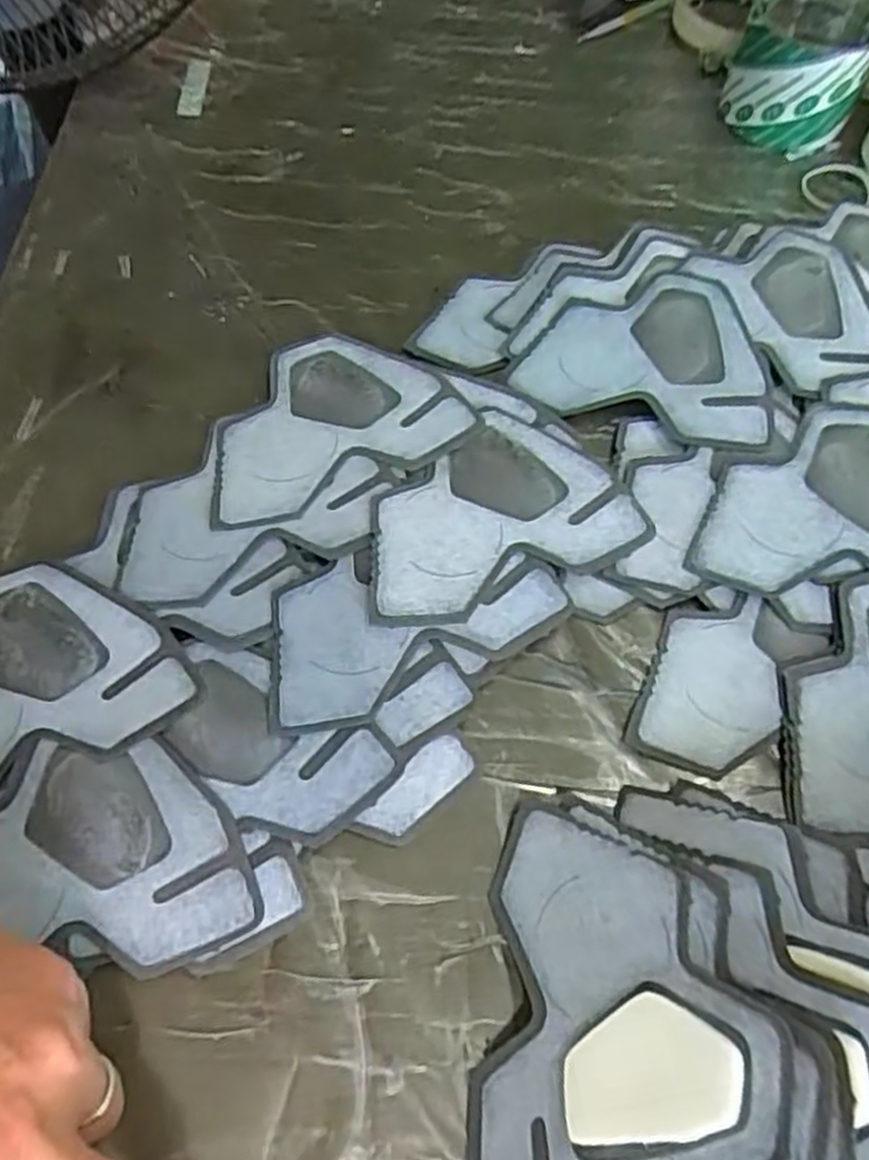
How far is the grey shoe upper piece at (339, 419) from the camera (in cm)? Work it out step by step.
Endpoints: (215, 520), (473, 412)
True size ~ 13.4 cm
Apparent size = sqrt((473 - 215)**2 + (520 - 412)**2) = 280 px
Focal length ~ 760 px
Distance from the camera = focal length * true size / apparent size = 760 * 13.4 / 280 = 36.4 cm
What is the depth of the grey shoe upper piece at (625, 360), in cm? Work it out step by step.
Endpoints: (511, 371), (770, 432)
True size ~ 13.3 cm
Apparent size = sqrt((770 - 511)**2 + (432 - 371)**2) = 266 px
Distance from the camera = focal length * true size / apparent size = 760 * 13.3 / 266 = 38.0 cm
